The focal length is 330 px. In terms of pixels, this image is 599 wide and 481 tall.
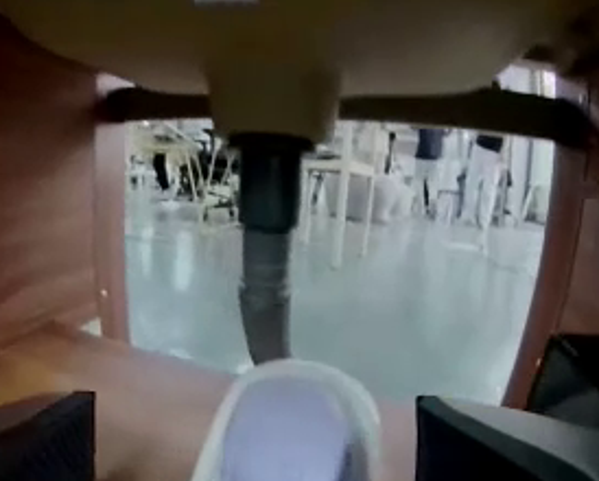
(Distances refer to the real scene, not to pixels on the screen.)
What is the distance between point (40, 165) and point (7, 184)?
1.85 inches

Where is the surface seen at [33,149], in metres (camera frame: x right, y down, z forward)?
(-0.277, -0.098, 0.279)

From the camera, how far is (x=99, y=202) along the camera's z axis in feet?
1.286

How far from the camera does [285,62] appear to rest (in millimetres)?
149

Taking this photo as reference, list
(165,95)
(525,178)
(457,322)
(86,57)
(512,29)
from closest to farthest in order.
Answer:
(512,29) → (86,57) → (165,95) → (457,322) → (525,178)

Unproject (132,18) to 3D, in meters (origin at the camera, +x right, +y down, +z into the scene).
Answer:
(-0.076, -0.105, 0.126)

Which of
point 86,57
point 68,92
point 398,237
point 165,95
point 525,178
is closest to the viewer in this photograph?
point 86,57

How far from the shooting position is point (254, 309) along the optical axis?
21.0cm

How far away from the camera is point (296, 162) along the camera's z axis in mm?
186

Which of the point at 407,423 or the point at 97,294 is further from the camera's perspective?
the point at 97,294

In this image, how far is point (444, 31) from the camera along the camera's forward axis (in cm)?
13.2

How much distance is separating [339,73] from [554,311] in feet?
1.110

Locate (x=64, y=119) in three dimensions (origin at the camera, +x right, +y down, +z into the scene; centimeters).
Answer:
(-26.7, -14.2, 31.3)

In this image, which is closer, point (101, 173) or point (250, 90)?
point (250, 90)

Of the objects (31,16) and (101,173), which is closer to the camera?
(31,16)

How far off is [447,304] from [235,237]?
112.2 centimetres

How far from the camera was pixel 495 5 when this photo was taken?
4.43 inches

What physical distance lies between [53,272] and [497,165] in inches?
157.82

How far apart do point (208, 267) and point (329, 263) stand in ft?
1.560

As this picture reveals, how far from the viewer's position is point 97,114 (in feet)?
1.197

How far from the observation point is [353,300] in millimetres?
938

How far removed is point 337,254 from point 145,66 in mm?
1093

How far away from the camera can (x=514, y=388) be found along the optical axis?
0.369m
